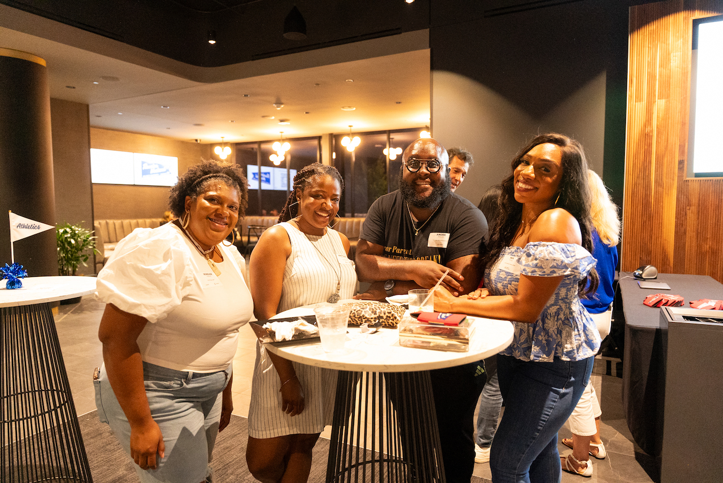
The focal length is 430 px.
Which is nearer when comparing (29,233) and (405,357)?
(405,357)

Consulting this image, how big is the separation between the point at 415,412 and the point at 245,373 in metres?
2.75

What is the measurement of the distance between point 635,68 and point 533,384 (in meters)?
3.71

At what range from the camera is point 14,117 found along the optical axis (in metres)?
5.29

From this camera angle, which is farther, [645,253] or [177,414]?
[645,253]

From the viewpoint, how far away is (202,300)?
1.40m

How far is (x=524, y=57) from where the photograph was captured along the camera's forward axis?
4.38 m

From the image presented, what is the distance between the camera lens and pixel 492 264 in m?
1.74

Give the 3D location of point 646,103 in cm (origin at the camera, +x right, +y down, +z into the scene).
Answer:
(260, -126, 390)

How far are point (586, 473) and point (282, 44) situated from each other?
240 inches

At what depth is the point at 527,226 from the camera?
5.51ft

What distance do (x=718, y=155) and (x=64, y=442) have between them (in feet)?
17.9

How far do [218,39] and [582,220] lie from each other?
22.1ft

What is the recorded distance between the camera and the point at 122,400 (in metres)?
1.27

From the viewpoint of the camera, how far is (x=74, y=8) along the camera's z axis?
5246 millimetres

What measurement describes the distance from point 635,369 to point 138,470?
2.53 m

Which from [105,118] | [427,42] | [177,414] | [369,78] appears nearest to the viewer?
[177,414]

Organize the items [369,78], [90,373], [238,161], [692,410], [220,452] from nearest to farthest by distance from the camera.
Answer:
[692,410] → [220,452] → [90,373] → [369,78] → [238,161]

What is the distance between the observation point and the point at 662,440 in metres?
2.10

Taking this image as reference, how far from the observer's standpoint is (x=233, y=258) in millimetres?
1730

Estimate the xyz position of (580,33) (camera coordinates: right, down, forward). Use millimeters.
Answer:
(2146, -2039, 4176)

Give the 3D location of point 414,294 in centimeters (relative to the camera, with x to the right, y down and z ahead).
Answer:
(20, 19, 158)

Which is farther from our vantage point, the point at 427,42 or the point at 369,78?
the point at 369,78
